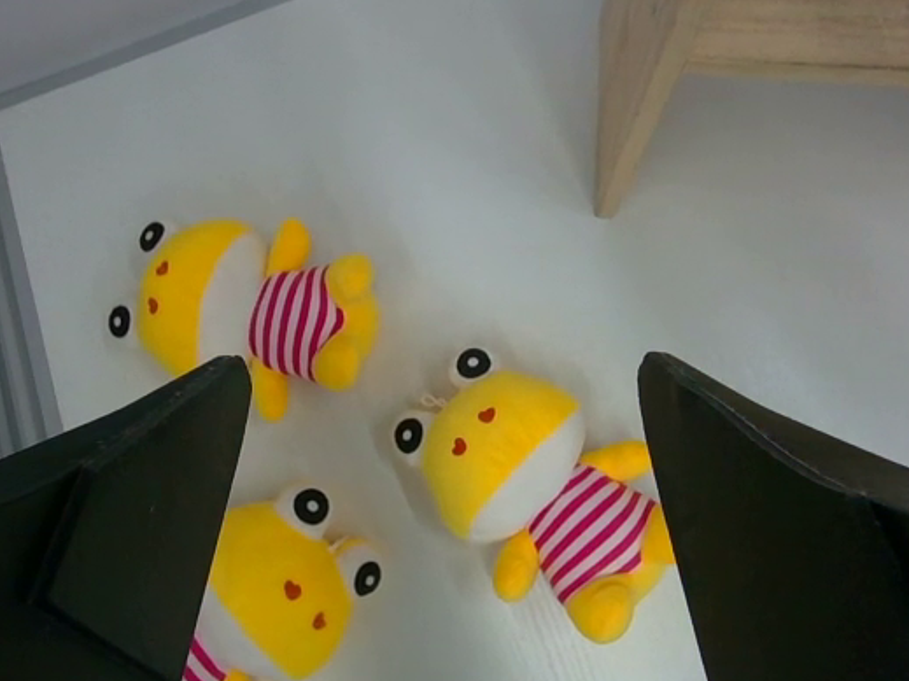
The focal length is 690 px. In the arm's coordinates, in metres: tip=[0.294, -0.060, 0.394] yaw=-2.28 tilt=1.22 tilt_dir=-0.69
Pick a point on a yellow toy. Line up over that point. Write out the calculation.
Yellow toy: at (494, 450)
Going straight down, the gripper lands at: (479, 480)
Error right in the image ~ 0.011 m
Error up in the image ~ 0.018 m
Image right, in the arm's axes = (cos(yaw), sin(yaw)) = (cos(-2.28), sin(-2.28)) = (-0.651, -0.759)
Image up, in the arm's axes = (-sin(yaw), cos(yaw)) = (0.759, -0.651)
Move = error right * image right + error up * image up = 0.011 * (-0.651, -0.759) + 0.018 * (0.759, -0.651) = (0.007, -0.020) m
Target = tip + move = (0.294, -0.060) + (0.007, -0.020) = (0.301, -0.080) m
Length of the move = sqrt(0.007**2 + (-0.020)**2) = 0.021 m
Lined up already (within 0.02 m)? 0.021 >= 0.02, so no
